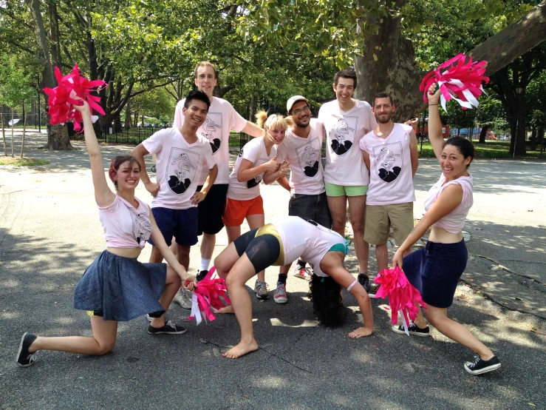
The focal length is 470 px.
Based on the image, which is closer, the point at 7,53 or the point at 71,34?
the point at 7,53

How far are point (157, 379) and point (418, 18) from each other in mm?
6266

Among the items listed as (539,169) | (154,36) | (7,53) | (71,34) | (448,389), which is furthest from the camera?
(71,34)

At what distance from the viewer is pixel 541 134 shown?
28516 mm

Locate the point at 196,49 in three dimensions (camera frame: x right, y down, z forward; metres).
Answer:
(-2.05, -4.14, 12.44)

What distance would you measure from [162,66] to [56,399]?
12.0m

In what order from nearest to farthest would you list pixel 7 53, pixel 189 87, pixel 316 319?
pixel 316 319 → pixel 189 87 → pixel 7 53

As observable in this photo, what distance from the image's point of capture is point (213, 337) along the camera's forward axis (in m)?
3.85

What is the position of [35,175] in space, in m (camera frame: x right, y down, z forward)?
(-6.40, -0.81, 12.55)

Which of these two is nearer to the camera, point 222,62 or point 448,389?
point 448,389

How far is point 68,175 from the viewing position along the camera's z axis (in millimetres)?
12539

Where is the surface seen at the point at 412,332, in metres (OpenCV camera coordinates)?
(1.18, 1.08, 3.95)

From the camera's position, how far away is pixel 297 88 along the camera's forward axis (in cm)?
1338

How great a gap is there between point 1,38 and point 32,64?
558 cm

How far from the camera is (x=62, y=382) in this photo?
302cm

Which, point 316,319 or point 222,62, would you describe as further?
point 222,62

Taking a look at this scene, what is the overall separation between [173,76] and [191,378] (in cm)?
1271

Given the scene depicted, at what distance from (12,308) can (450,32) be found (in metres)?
15.6

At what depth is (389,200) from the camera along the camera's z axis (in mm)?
4559

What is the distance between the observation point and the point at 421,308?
4.36 metres

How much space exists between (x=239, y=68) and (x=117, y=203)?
11.8 metres

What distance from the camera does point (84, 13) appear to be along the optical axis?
72.8ft

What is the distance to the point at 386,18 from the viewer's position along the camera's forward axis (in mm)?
6613
